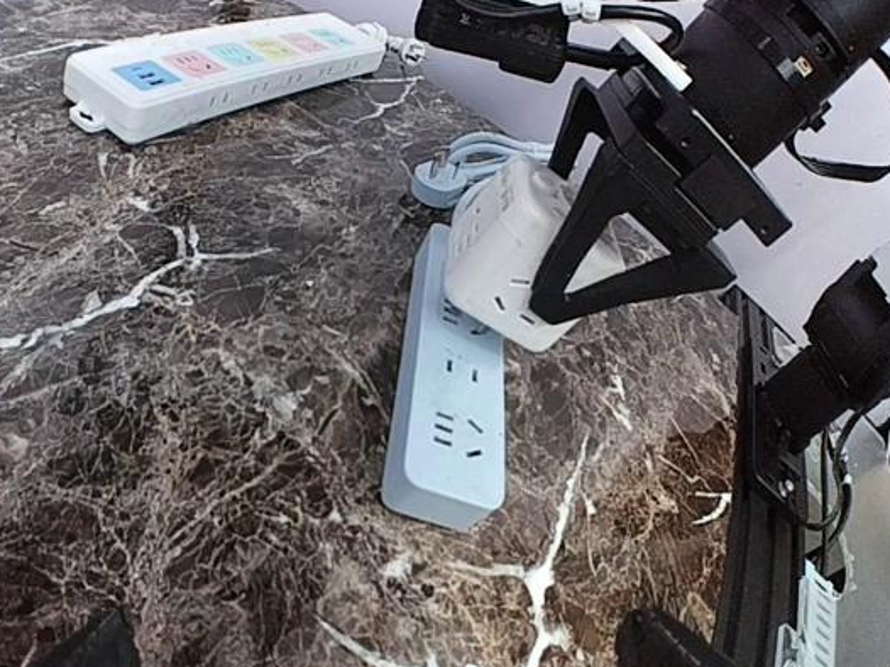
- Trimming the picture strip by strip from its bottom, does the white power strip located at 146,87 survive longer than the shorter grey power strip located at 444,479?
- yes
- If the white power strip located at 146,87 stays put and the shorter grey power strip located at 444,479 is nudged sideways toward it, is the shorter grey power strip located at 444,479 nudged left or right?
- left
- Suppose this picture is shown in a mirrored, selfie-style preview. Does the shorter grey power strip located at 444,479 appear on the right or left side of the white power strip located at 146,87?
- left
